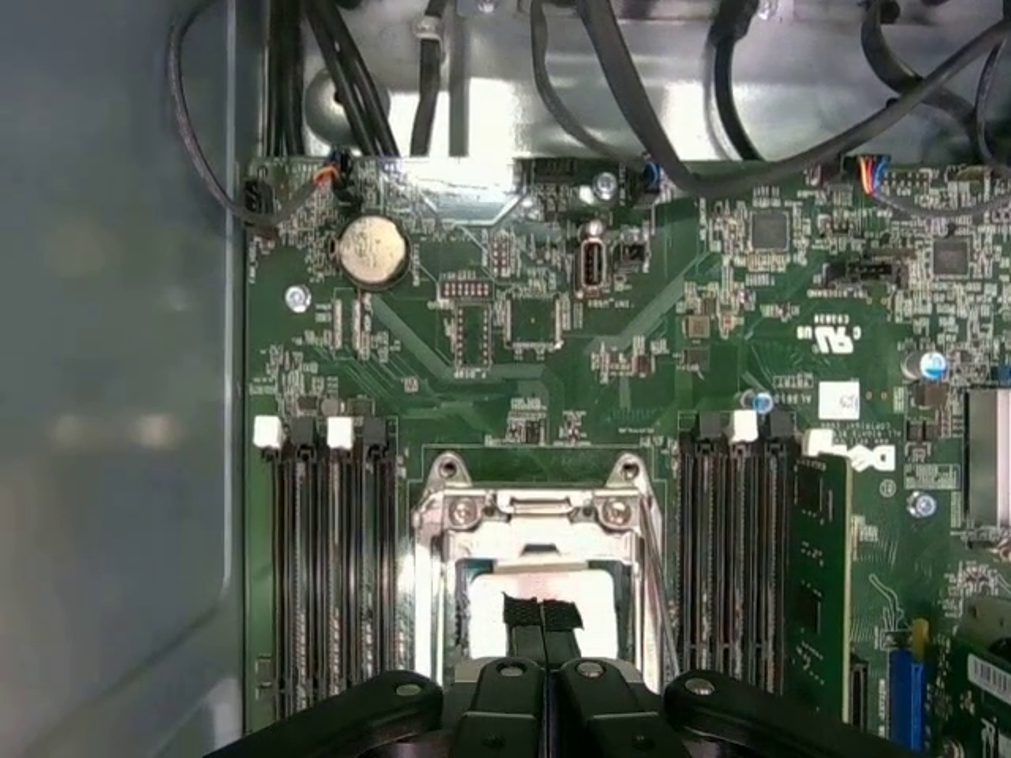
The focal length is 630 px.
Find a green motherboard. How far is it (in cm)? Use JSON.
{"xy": [787, 346], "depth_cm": 19.7}
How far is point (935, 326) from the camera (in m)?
0.20
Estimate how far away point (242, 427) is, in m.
0.19
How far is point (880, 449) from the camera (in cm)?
19.7
